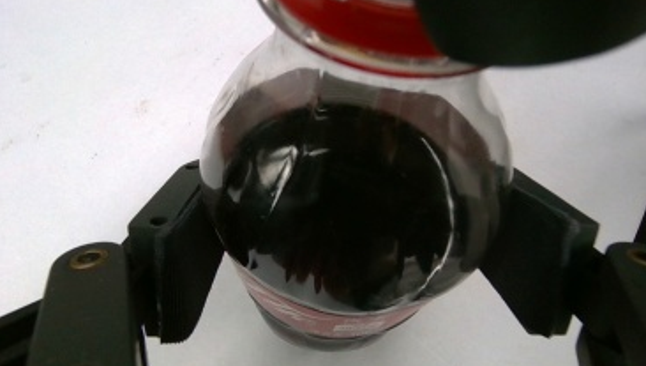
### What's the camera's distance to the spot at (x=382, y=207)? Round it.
6 cm

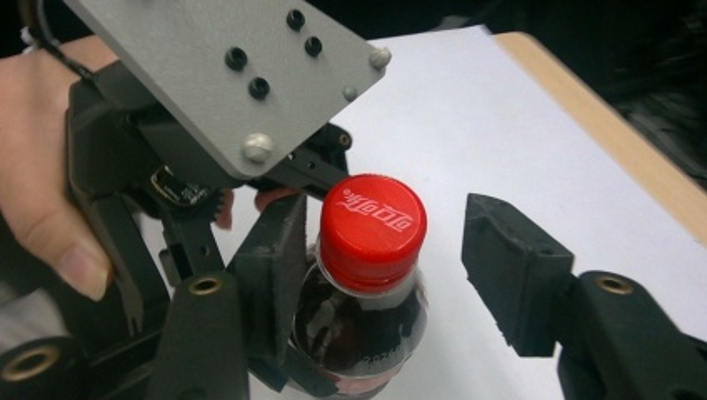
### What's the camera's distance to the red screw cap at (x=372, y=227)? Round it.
9 cm

